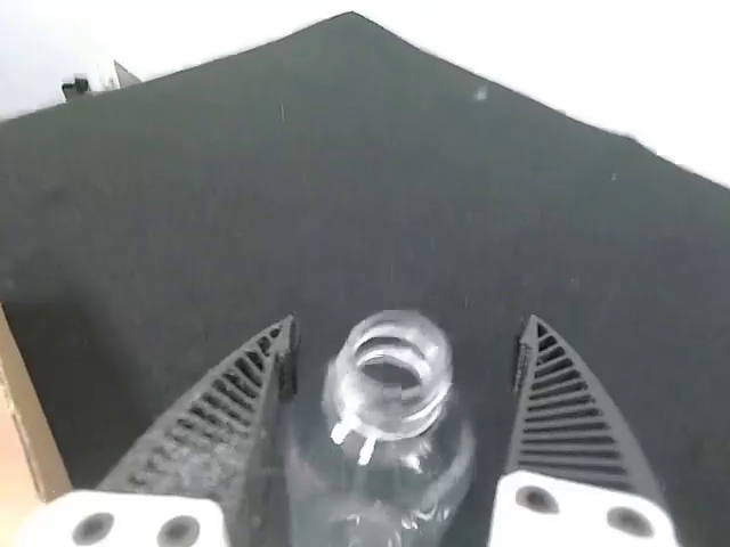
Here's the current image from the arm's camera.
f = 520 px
The straight-line distance between the surface at (389, 74) and the surface at (41, 342) is 28.7 cm.
The surface at (724, 65) is at a depth of 27.8 cm.
The surface at (632, 243) appears at a camera distance of 26.6 cm.
Seen from the camera, the surface at (41, 342) lies at a depth of 22.4 cm.
The distance from the camera to the surface at (41, 186) is 29.8 cm.
